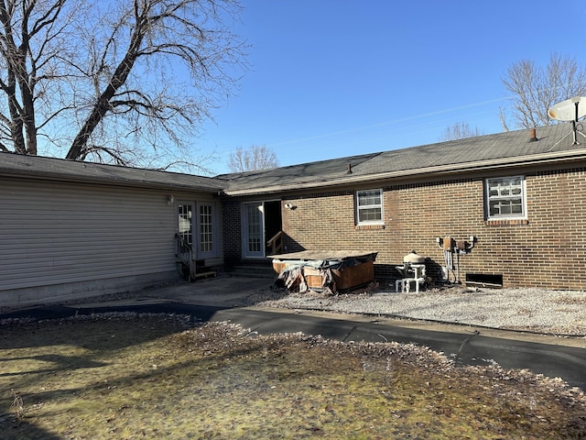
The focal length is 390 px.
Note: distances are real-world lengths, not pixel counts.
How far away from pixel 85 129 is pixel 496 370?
21.8 m

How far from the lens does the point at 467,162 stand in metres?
8.79

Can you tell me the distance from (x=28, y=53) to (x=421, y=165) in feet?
68.0

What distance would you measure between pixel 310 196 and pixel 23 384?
854 cm

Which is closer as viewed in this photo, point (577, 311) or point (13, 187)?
point (577, 311)

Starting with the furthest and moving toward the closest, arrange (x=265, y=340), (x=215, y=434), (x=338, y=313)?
(x=338, y=313)
(x=265, y=340)
(x=215, y=434)

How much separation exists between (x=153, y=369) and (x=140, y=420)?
51.6 inches

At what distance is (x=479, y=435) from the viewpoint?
2846 mm

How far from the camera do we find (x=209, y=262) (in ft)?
43.6

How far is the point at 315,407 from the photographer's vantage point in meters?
3.42

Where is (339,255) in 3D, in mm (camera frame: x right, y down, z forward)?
(1100, 839, 9383)

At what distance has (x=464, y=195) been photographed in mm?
9086

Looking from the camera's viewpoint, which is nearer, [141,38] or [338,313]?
[338,313]

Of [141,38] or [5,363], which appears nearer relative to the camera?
[5,363]

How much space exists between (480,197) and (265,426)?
7.61 meters

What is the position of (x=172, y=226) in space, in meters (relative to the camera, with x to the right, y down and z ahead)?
(-3.71, 0.21, 12.16)

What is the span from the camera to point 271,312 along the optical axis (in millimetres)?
7309

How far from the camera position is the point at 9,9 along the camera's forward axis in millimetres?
18203

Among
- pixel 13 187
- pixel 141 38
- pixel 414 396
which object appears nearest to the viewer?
pixel 414 396

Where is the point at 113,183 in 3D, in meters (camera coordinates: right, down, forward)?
(-4.61, -0.93, 10.15)

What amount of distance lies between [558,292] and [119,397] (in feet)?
26.0

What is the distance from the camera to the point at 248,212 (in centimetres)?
1352

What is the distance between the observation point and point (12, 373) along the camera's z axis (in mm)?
4621
